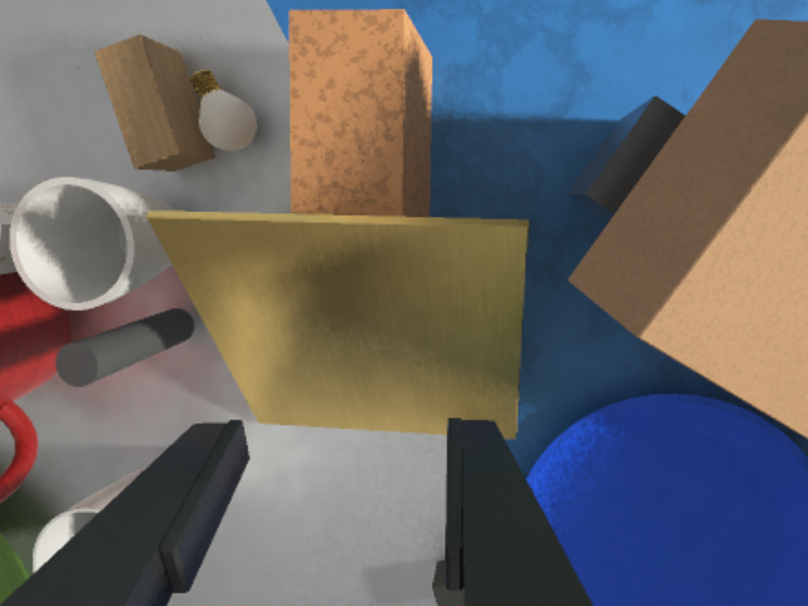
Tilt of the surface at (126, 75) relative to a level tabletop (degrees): 0°
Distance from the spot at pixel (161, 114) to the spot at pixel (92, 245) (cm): 8.2 cm
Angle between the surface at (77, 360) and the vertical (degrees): 90°
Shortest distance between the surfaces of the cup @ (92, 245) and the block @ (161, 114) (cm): 1.0 cm
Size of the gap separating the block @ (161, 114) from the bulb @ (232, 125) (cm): 0.5 cm
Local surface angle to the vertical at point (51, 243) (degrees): 9°
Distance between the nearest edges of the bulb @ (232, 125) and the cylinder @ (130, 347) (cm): 9.3 cm
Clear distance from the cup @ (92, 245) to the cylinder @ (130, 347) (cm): 1.2 cm
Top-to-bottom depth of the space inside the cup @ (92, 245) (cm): 5.4 cm
